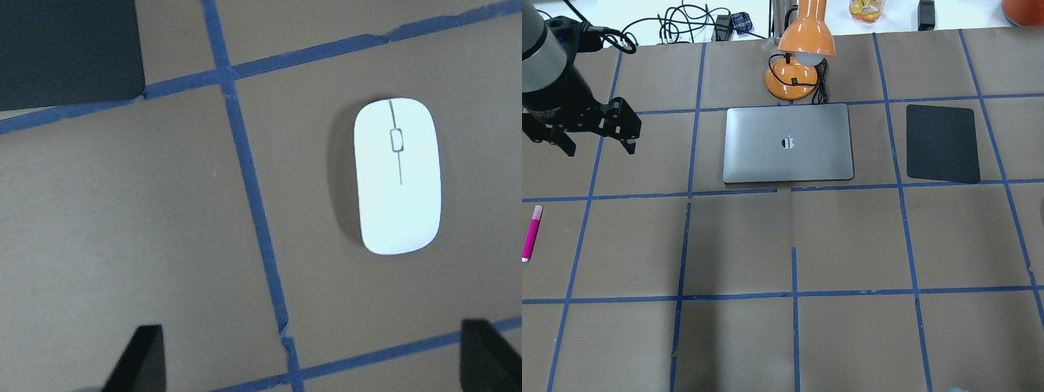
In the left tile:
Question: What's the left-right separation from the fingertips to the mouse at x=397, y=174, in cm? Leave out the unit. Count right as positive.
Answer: +7.1

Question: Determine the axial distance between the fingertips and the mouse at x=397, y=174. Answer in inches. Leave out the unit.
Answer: 6.9

